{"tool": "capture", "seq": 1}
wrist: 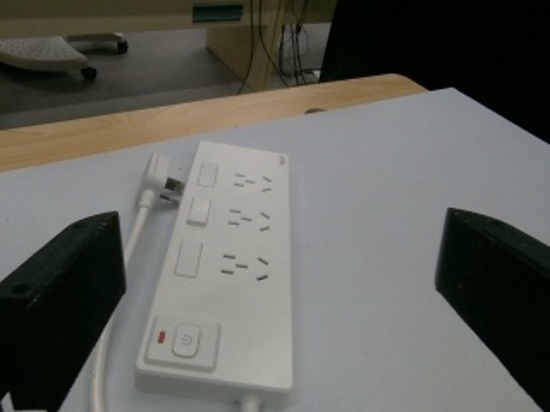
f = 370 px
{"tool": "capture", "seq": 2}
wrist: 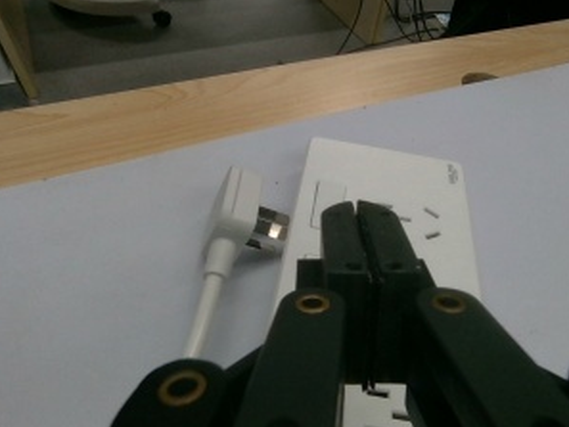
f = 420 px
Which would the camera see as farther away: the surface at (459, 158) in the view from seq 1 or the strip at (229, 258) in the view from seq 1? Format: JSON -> {"value": "surface at (459, 158) in the view from seq 1"}
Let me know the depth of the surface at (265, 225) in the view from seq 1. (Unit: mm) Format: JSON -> {"value_mm": 280}
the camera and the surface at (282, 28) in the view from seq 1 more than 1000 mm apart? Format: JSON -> {"value": true}
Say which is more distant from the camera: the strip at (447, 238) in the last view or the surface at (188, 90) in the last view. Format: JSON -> {"value": "surface at (188, 90) in the last view"}
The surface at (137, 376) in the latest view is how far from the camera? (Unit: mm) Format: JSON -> {"value_mm": 167}
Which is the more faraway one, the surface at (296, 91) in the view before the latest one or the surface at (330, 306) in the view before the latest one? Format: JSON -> {"value": "surface at (296, 91) in the view before the latest one"}
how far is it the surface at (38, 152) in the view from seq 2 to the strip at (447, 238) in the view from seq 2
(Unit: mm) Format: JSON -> {"value_mm": 250}
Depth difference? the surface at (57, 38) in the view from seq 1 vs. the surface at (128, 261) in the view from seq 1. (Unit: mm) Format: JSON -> {"value_mm": 1379}
